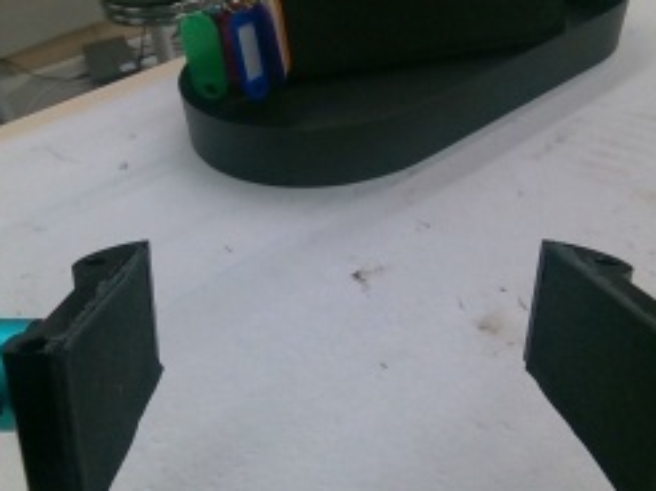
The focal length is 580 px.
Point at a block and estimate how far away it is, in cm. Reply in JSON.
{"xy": [420, 6], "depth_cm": 33.1}
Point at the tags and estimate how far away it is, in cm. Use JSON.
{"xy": [235, 46], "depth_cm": 30.4}
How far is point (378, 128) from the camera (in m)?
0.255
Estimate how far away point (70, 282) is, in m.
0.240
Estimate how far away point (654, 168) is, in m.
0.250
